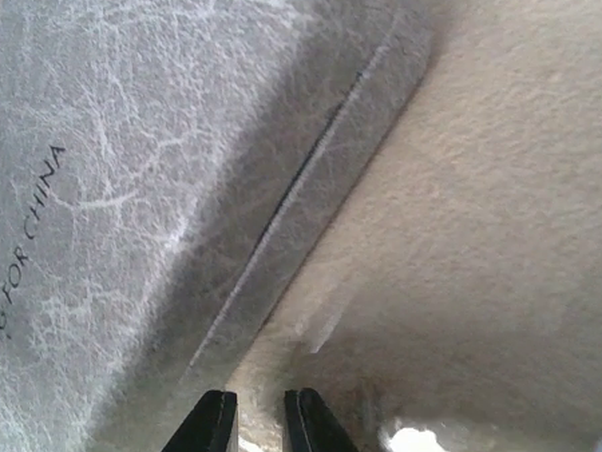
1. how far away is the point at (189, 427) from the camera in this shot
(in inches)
I'd say 2.9 inches.
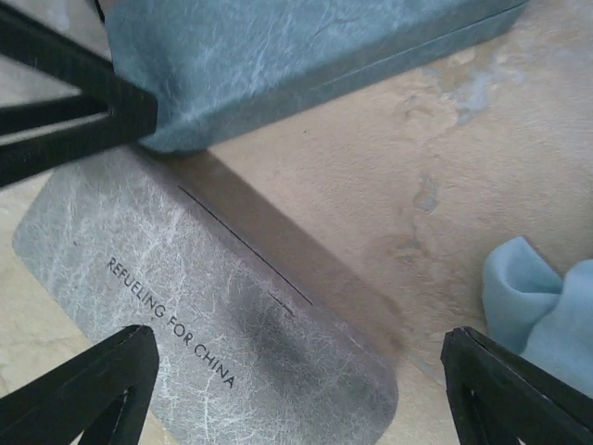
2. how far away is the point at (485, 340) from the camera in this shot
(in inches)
I'd say 3.2 inches.
